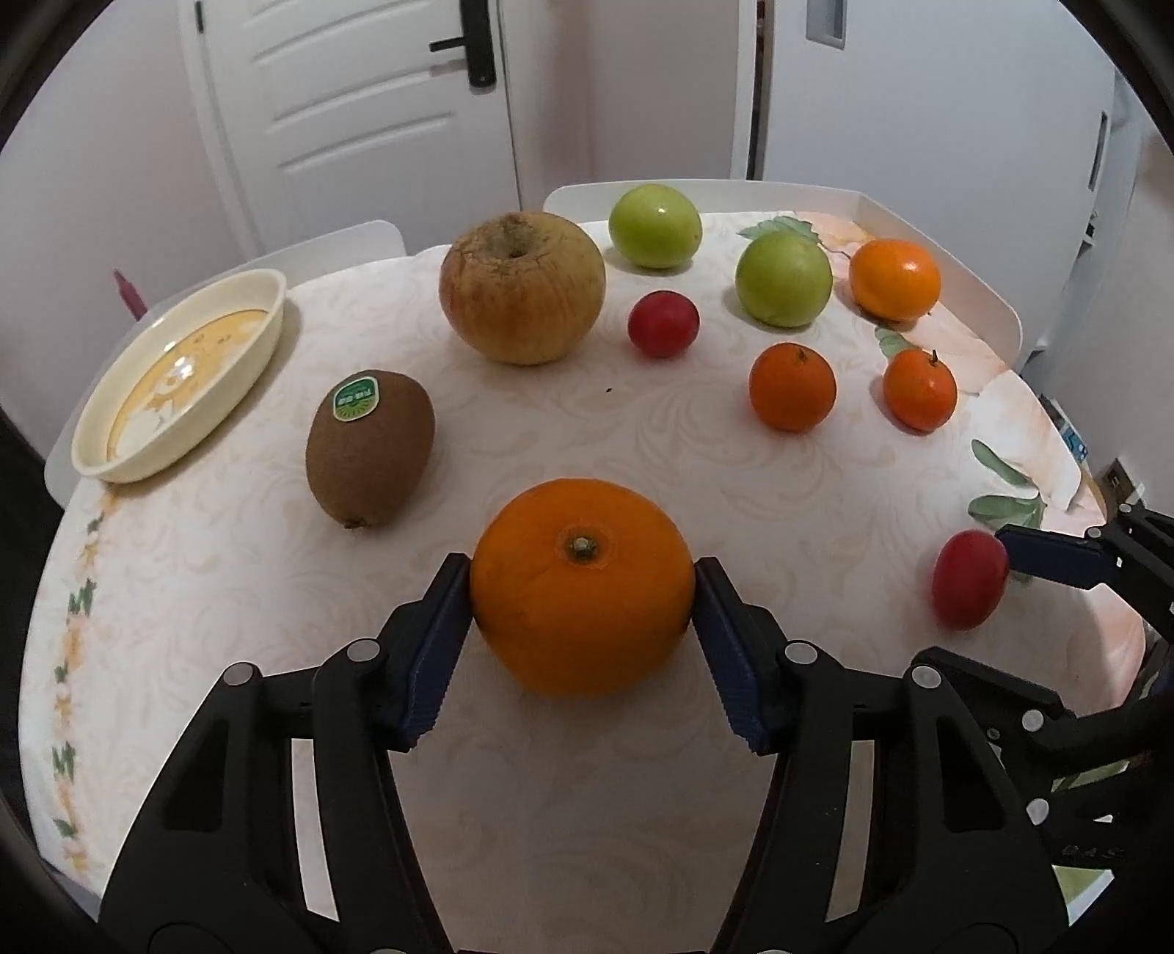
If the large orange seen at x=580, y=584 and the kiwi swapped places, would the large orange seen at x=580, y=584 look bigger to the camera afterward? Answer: no
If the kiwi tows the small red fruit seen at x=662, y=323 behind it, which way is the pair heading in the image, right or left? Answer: left
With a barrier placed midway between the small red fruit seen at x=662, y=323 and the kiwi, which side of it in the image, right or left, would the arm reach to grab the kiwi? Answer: left
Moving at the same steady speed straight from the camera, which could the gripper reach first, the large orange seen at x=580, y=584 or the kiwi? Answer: the large orange
